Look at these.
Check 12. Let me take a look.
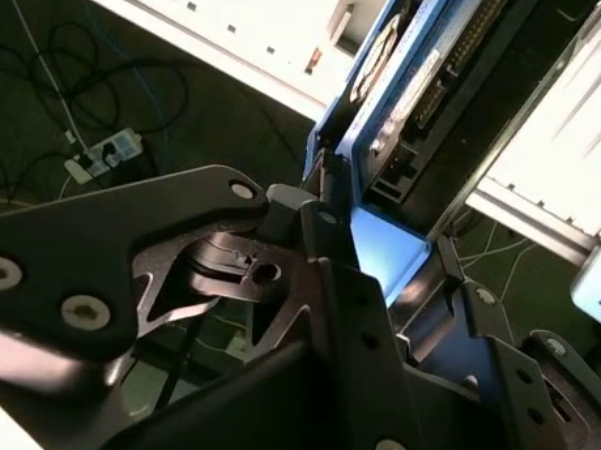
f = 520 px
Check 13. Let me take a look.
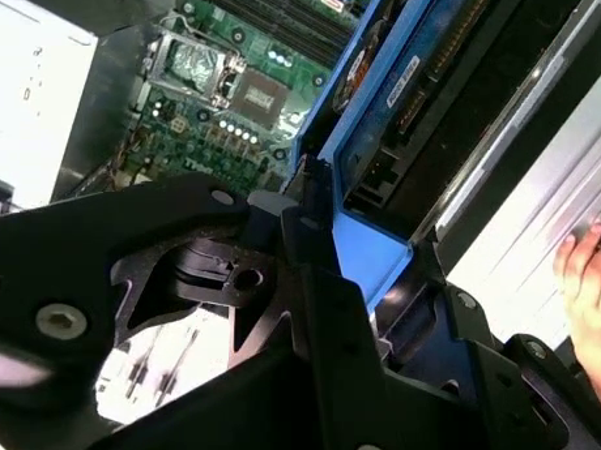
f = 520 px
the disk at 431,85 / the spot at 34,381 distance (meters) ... 0.109
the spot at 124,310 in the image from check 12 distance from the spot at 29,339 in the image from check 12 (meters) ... 0.012
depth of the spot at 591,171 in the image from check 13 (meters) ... 0.486
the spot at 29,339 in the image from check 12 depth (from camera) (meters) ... 0.064
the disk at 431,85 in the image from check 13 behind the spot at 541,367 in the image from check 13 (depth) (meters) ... 0.021
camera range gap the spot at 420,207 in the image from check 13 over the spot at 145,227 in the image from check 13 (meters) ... 0.050
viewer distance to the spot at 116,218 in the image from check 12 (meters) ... 0.088
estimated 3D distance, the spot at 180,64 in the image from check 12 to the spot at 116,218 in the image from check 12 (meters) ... 1.329
